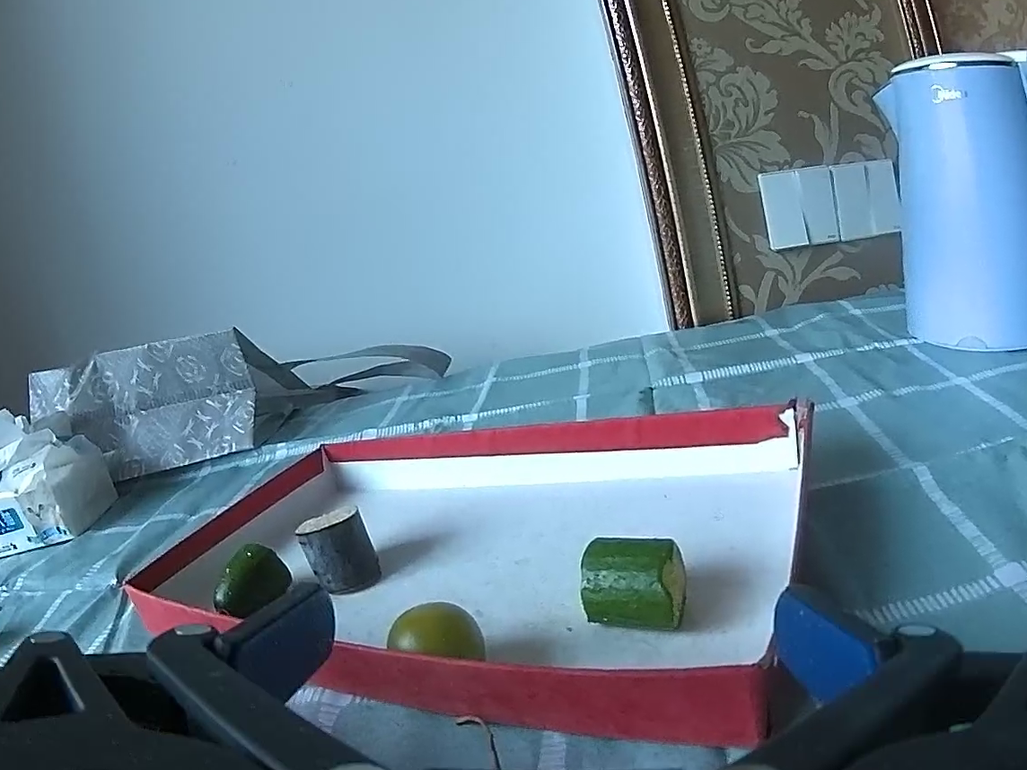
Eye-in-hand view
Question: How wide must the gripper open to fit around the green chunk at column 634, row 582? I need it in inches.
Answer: The estimated width of the green chunk at column 634, row 582 is 1.5 inches.

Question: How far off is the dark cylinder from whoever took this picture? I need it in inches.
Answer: The distance between the camera and the dark cylinder comes out to 12.2 inches.

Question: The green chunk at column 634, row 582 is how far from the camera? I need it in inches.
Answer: The depth at the green chunk at column 634, row 582 is 9.0 inches.

